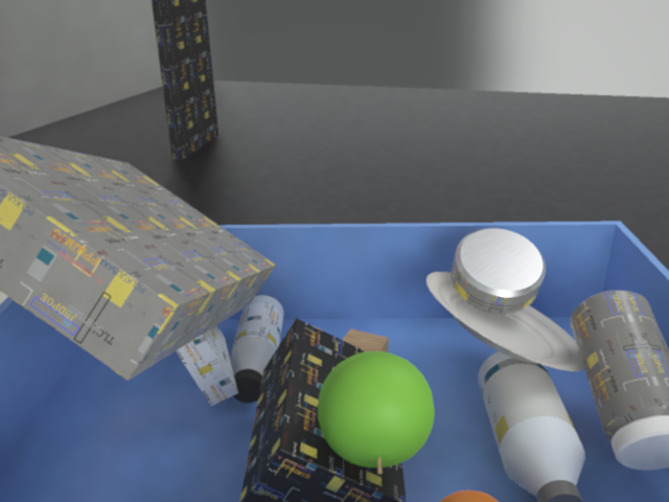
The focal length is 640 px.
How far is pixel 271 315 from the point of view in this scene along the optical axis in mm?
677

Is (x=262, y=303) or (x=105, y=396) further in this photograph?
(x=262, y=303)

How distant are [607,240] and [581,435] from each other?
0.232 metres

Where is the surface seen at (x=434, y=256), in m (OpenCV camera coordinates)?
(0.111, 0.006, 0.709)

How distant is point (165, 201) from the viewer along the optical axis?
0.609 metres

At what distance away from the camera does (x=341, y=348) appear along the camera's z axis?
553 millimetres

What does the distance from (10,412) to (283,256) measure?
0.304 metres

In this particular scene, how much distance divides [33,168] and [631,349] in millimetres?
459

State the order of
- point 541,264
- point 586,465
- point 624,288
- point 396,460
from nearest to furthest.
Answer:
point 396,460 < point 586,465 < point 541,264 < point 624,288

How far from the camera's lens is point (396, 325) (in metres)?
0.731

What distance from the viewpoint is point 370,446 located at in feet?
1.316

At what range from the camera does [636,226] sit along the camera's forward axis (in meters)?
2.534

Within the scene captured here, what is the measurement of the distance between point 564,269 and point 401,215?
6.426ft

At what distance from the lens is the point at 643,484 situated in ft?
1.692

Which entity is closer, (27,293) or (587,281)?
(27,293)

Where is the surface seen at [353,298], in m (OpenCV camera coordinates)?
(0.022, 0.055, 0.734)

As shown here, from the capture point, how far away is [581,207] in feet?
8.909
